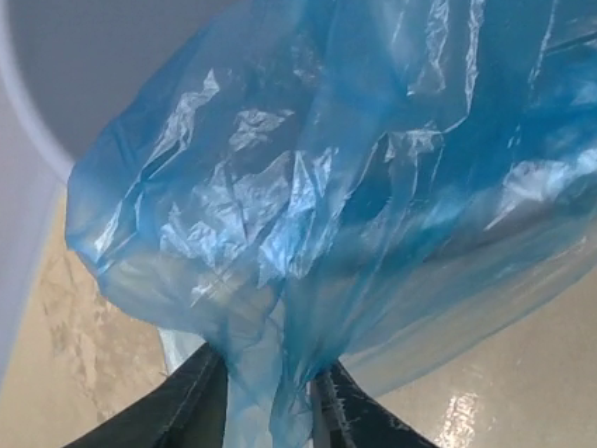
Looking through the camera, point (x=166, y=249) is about 12 cm away.
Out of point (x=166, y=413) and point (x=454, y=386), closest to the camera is point (x=166, y=413).
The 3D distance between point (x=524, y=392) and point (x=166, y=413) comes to 30 cm.
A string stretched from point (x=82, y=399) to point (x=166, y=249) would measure 43 cm.
